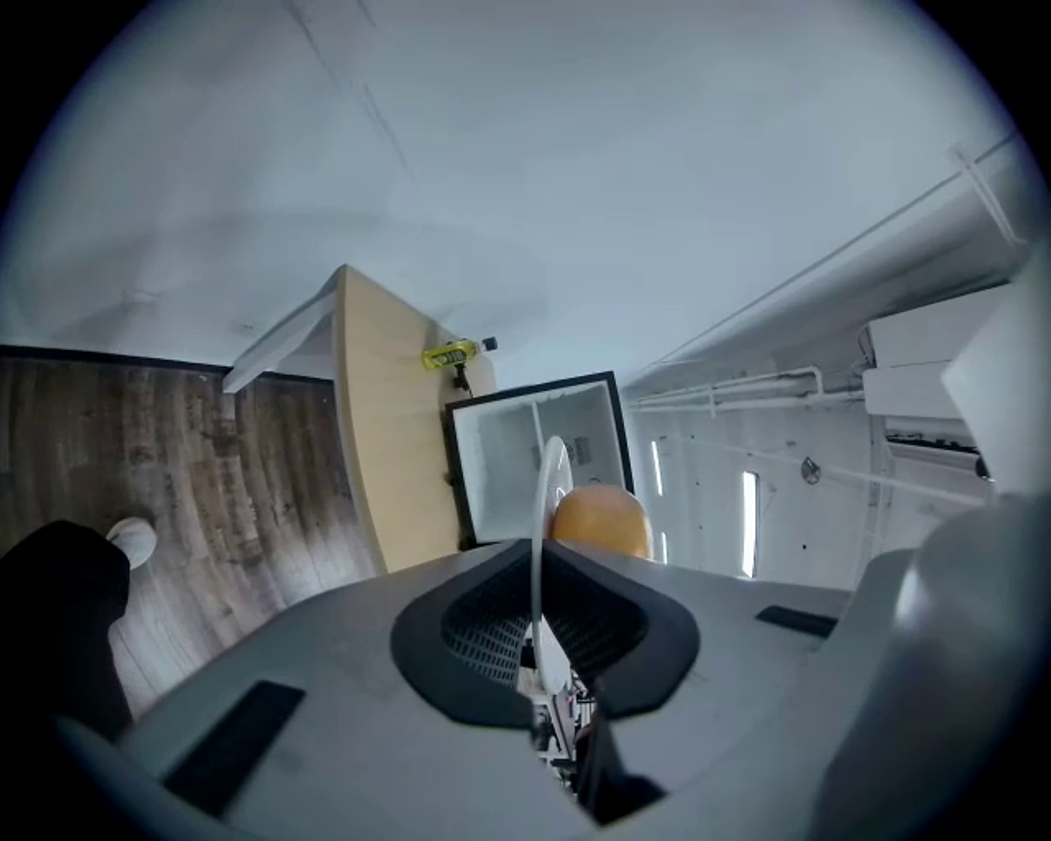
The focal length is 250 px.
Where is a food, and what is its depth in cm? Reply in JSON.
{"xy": [600, 519], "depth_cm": 11.2}
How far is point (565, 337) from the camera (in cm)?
109.8
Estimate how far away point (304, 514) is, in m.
0.72
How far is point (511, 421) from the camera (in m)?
0.79
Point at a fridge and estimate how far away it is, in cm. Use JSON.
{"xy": [491, 460], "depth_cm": 79.3}
